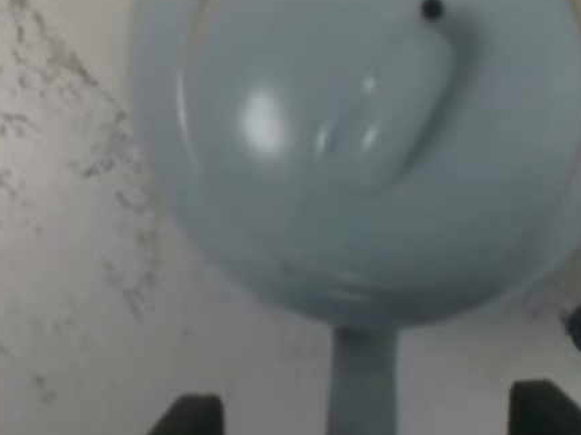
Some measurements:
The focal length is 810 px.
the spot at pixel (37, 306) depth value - 18.3 centimeters
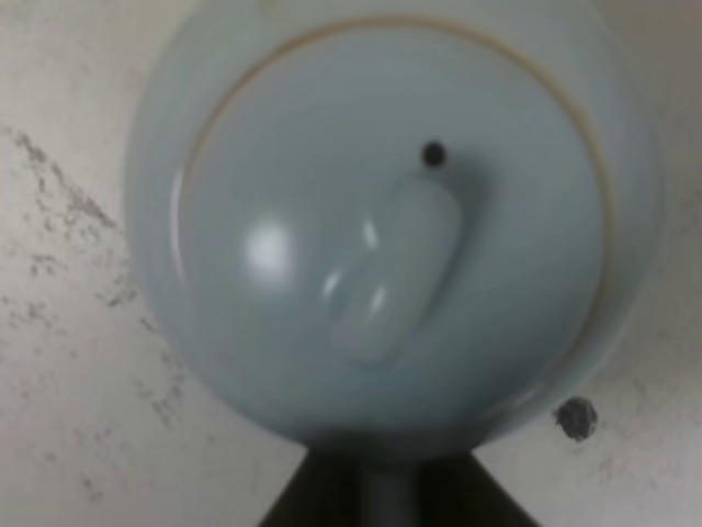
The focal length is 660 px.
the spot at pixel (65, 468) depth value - 16.8 centimeters
